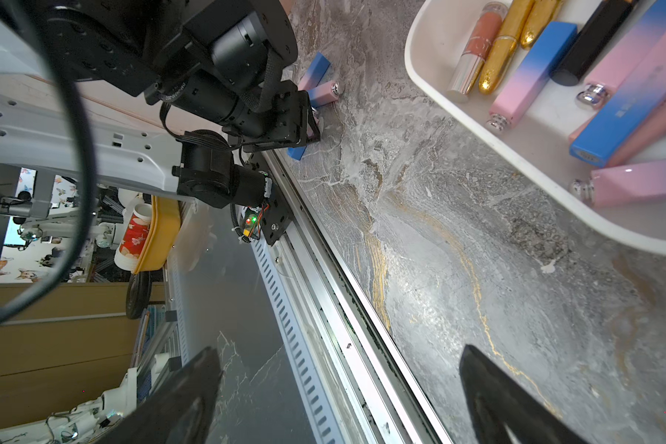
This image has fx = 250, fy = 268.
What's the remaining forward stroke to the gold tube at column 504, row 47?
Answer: approx. 7.4 inches
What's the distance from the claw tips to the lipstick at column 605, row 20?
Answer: approx. 10.5 inches
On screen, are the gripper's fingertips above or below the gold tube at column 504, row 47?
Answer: below
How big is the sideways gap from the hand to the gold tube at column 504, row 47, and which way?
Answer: right 5.3 inches
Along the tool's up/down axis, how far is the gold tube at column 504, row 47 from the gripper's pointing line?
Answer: up 4.6 inches
